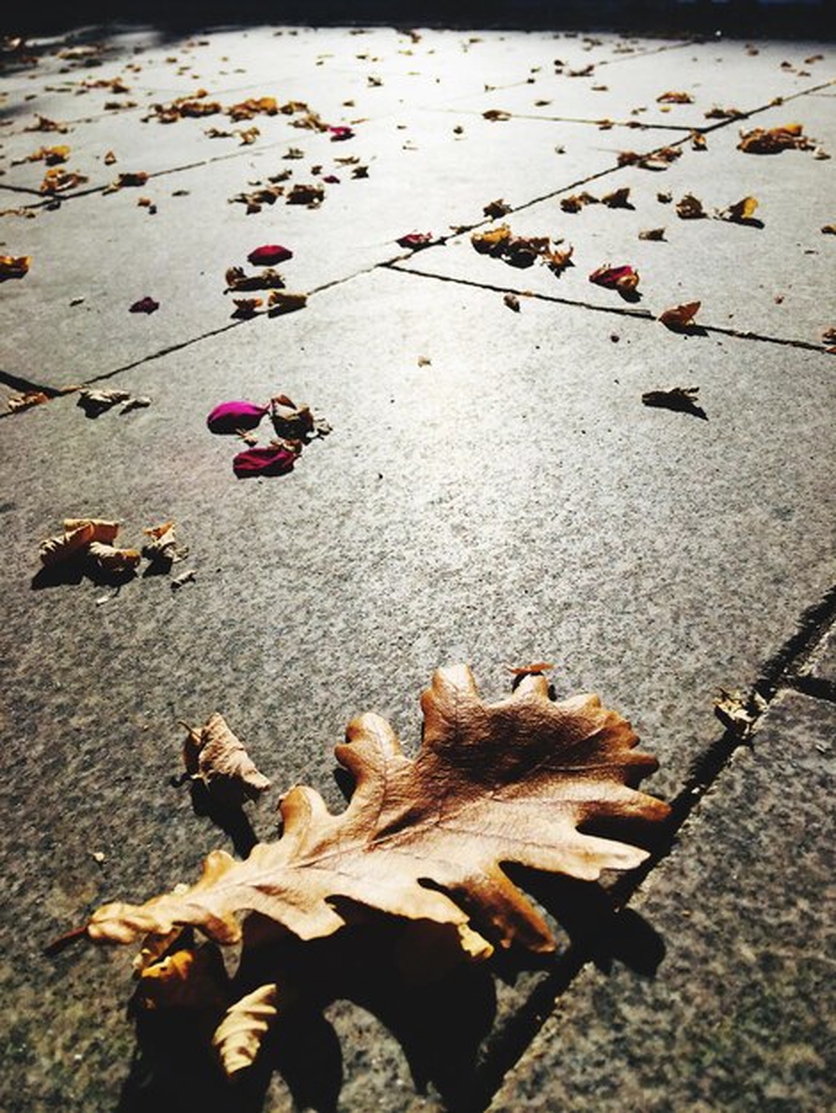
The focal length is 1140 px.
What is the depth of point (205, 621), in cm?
28.4
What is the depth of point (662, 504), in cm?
31.2
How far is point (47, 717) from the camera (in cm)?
26.2
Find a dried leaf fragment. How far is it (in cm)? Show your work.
Pixel: (434, 825)
Edges: (93, 937), (648, 756)
Span in the image = √((648 - 93)² + (937 - 756)²) = 584 px
Physical span ≈ 11.5 cm
Distance from the camera = focal length × physical span / span in the image = 1140 × 11.5 / 584 = 22.4 cm
